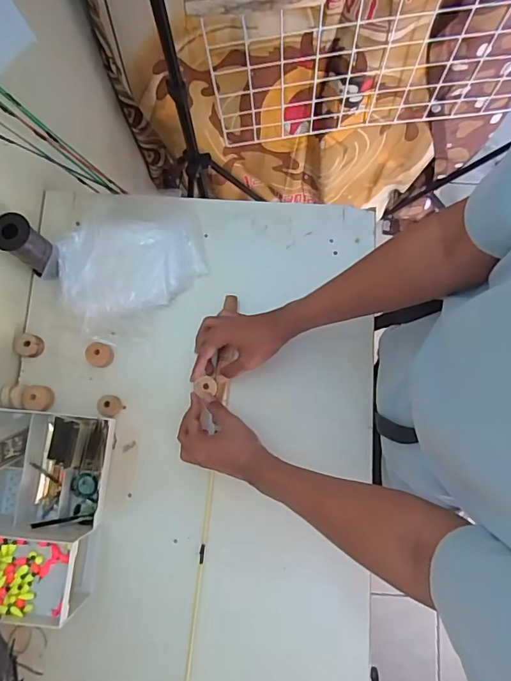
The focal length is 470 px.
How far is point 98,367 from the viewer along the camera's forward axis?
653 mm

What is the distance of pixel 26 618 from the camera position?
1.712 feet

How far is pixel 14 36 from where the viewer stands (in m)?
0.46

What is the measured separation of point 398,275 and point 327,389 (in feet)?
0.78

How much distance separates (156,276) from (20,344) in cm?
20.6

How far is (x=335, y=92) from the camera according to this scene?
2.893 ft

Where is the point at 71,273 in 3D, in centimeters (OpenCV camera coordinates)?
(-25.6, -9.3, 65.4)

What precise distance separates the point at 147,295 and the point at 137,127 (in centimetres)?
60.4

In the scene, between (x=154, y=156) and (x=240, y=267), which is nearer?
(x=240, y=267)

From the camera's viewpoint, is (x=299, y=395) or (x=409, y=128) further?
(x=409, y=128)

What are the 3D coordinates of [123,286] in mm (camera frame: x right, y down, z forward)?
(-180, -74, 644)

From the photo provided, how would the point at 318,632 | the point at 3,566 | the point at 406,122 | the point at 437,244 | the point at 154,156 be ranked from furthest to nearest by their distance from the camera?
the point at 154,156
the point at 406,122
the point at 318,632
the point at 3,566
the point at 437,244

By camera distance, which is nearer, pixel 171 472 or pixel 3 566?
pixel 3 566

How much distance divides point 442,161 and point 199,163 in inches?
23.06

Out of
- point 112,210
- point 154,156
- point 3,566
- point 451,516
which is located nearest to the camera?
point 451,516

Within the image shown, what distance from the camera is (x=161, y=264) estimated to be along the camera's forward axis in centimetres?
66.2

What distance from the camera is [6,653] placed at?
49.2 cm

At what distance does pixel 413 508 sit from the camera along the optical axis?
0.39 m

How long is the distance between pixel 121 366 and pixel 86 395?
2.46 inches

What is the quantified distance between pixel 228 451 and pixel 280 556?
199 mm

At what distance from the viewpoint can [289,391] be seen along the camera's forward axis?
0.65 m

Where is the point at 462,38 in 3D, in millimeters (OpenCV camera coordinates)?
(339, -496, 773)

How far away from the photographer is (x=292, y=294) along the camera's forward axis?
69.2 centimetres
